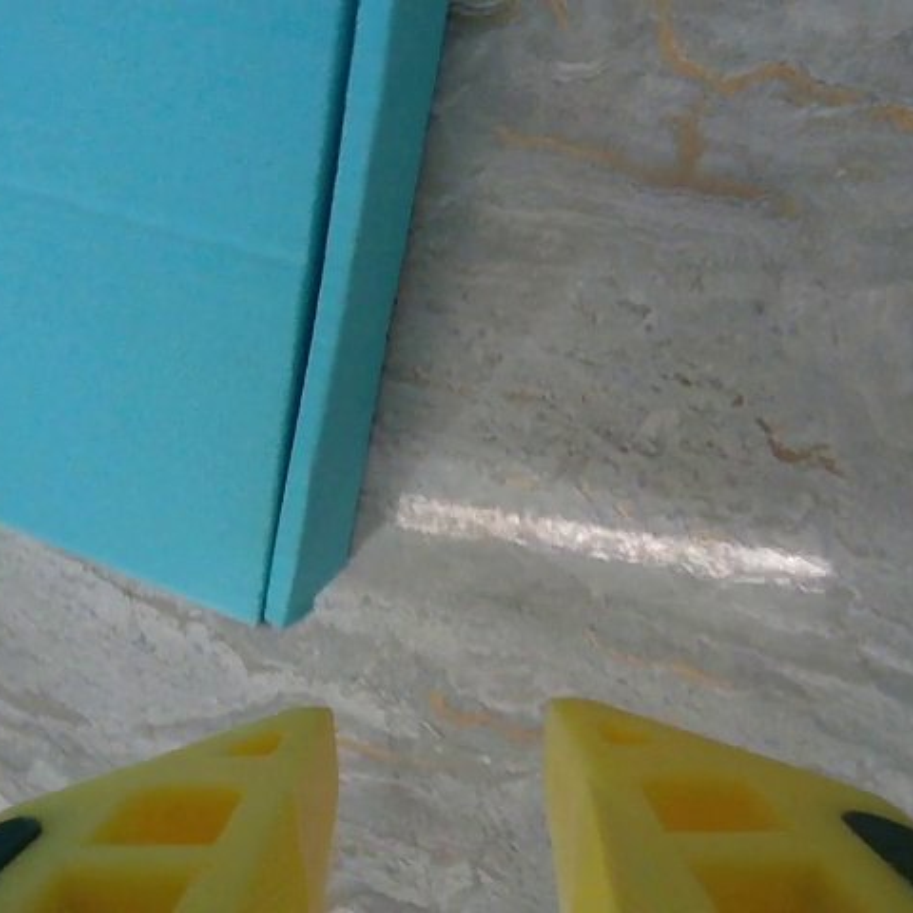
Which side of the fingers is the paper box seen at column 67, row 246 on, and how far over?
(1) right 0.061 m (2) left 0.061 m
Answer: 2
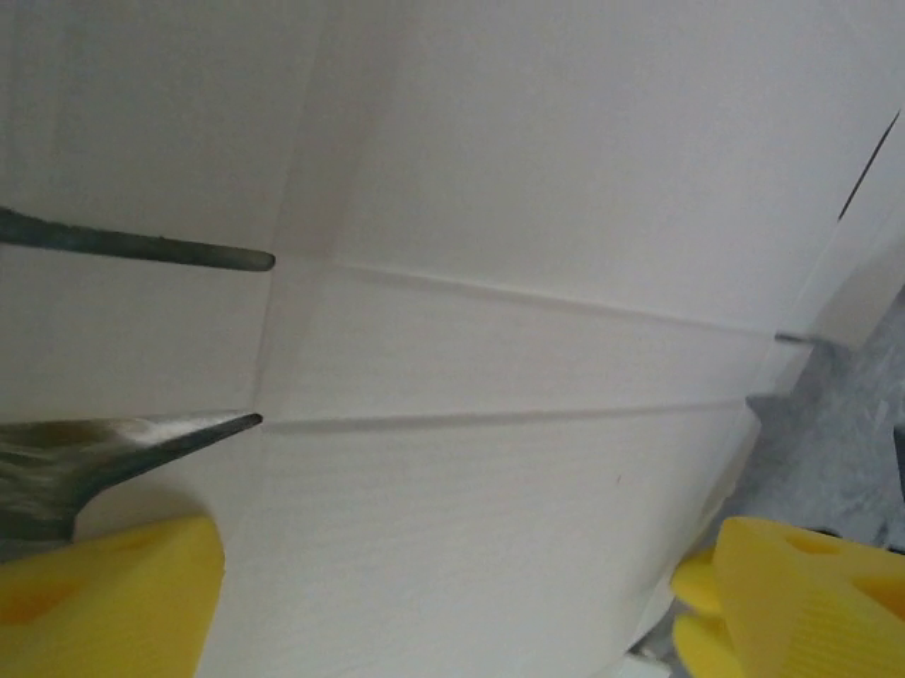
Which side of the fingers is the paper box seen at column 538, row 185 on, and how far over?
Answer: Right 0.014 m
